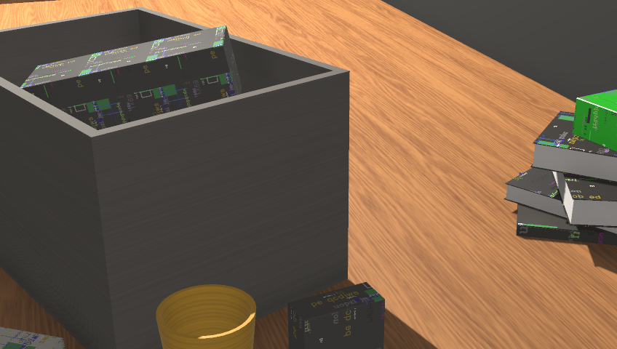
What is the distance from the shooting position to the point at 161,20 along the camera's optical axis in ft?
3.281

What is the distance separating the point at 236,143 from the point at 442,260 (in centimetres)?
29.6

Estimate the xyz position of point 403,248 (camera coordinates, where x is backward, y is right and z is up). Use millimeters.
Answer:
(-928, 104, -81)

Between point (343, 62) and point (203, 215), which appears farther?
point (343, 62)

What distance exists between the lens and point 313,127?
0.773 meters

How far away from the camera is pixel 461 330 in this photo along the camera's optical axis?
2.560 feet

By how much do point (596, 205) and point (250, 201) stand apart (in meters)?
0.377

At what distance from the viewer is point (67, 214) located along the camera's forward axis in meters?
0.707

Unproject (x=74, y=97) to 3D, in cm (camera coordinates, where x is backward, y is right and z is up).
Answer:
(-79.4, -21.9, 7.2)

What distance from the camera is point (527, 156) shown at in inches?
45.98

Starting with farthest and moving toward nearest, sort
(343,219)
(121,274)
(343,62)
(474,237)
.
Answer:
(343,62), (474,237), (343,219), (121,274)

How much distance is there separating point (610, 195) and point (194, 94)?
446 mm

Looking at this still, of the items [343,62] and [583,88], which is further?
[343,62]

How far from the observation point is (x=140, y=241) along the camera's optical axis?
0.685 metres

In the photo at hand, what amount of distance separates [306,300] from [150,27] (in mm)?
485

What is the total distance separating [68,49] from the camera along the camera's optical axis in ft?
3.257

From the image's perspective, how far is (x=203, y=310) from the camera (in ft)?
2.159

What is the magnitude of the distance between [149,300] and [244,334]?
136 millimetres

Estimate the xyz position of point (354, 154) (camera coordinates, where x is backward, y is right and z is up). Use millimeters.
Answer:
(-1182, 64, 28)

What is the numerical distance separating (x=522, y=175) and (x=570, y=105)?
401 millimetres

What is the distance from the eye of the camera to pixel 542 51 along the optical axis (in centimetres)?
145.5

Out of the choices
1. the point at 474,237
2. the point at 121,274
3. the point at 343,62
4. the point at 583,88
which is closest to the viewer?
the point at 121,274

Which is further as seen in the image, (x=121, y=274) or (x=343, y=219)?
(x=343, y=219)
